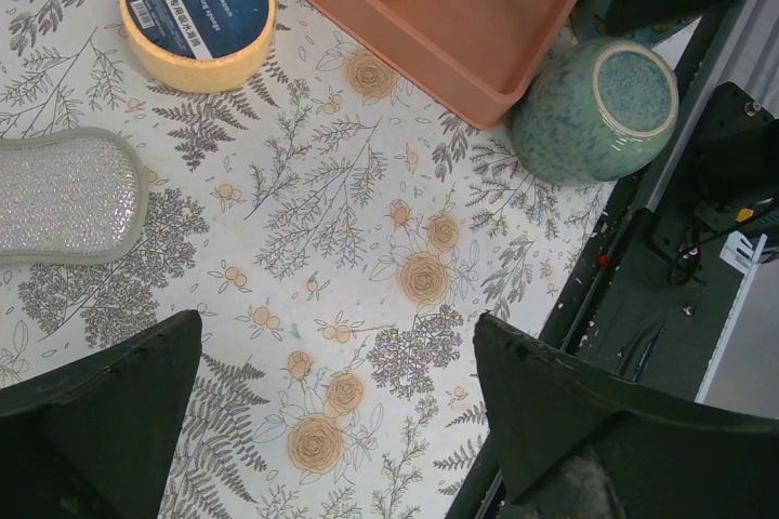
### Before grasping the grey sponge, does the gripper need to go left? Write 1 for yes and 0 for no.
1

### Would the hand remain short of the grey sponge following a 21 centimetres forward move along its axis? Write 1 for yes and 0 for no.
0

